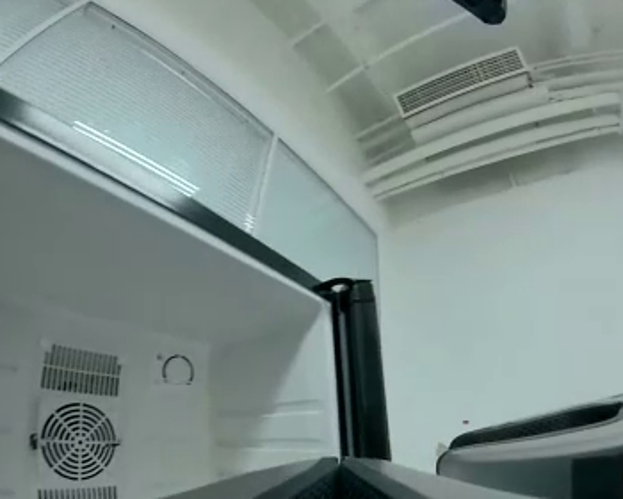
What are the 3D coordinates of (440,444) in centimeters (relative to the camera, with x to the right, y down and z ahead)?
(80.6, 117.8, 124.9)

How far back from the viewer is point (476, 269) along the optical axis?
5.681 ft

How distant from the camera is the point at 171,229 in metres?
0.176

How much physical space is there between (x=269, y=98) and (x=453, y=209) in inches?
63.27

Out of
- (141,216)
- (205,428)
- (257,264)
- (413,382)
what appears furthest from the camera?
(413,382)

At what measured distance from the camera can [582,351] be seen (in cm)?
103.6

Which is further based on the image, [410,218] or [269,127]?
[410,218]

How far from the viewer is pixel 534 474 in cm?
5.3

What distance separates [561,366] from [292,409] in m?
1.758

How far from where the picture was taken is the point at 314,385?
10.26 inches

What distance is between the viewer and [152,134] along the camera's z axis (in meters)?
0.896

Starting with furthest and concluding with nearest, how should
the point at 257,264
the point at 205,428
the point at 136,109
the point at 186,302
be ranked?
the point at 136,109 > the point at 205,428 > the point at 186,302 > the point at 257,264

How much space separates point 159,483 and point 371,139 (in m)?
2.611

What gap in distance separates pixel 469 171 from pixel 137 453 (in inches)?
105.94

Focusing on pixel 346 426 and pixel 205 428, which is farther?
pixel 205 428

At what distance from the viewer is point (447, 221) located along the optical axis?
2.089 m

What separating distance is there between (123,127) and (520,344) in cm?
220.0

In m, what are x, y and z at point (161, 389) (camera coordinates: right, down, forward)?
(-0.200, 0.170, 0.293)

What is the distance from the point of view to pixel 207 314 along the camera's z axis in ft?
0.948

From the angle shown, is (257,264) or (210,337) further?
(210,337)

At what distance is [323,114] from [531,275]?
1.851 meters

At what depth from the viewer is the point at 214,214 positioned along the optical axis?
0.208 metres

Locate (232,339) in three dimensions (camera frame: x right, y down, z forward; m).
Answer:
(-0.111, 0.120, 0.348)
